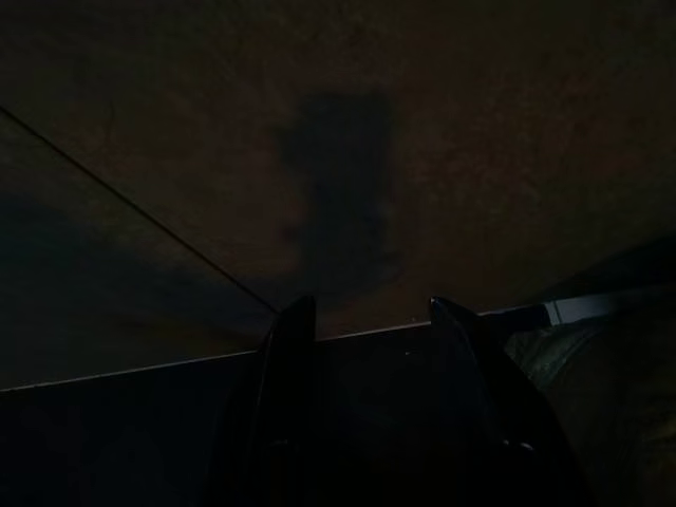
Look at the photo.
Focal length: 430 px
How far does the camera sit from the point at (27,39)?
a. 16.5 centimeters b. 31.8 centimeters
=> a. 16.5 centimeters
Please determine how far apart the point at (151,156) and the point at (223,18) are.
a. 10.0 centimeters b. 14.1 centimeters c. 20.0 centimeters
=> a. 10.0 centimeters
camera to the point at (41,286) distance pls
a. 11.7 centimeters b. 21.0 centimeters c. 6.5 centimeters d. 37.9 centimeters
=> d. 37.9 centimeters
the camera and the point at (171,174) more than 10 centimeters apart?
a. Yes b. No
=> a. Yes
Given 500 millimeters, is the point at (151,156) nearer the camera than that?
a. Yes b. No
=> a. Yes
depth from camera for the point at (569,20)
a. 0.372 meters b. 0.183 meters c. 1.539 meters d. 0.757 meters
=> b. 0.183 meters
